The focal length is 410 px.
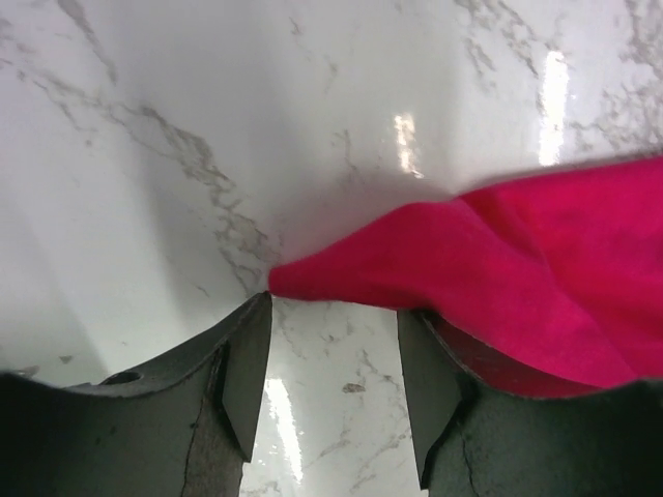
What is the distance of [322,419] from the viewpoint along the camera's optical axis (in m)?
0.185

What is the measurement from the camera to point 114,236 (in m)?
0.131

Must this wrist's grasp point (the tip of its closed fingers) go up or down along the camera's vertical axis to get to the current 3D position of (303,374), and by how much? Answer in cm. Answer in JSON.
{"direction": "down", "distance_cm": 3.4}

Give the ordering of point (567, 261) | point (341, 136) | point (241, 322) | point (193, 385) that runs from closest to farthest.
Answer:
point (193, 385), point (241, 322), point (341, 136), point (567, 261)

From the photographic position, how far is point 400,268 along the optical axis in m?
0.142

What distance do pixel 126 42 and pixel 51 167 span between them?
4.3cm

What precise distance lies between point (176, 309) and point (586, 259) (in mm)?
161

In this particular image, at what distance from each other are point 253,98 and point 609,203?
0.459 feet

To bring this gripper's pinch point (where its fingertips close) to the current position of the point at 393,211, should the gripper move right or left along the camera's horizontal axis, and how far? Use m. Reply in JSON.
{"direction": "right", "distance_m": 0.022}

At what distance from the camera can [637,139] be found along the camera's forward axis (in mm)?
155

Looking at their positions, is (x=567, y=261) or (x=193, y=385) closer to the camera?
(x=193, y=385)

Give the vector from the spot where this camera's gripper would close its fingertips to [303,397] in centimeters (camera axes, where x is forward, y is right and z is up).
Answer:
(2.8, -1.3, -4.6)

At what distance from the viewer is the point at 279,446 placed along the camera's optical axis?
187 mm

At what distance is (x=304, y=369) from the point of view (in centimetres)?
17.0

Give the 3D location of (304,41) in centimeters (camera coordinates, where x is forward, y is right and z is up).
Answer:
(11.9, -1.0, 6.1)

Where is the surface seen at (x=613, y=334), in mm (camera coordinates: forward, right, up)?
(177, 122, -37)

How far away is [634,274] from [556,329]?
0.041m

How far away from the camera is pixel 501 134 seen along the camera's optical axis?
0.143m

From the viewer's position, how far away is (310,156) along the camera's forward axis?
0.133m

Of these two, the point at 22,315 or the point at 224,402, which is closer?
the point at 224,402

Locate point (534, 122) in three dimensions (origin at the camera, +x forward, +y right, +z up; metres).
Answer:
(0.144, 0.070, 0.046)

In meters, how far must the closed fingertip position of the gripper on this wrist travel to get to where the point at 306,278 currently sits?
0.014

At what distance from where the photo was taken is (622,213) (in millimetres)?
161

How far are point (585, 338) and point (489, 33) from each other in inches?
5.03

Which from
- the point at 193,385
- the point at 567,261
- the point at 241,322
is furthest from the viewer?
the point at 567,261

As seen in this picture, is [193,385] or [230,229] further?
[230,229]

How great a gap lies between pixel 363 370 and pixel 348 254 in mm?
62
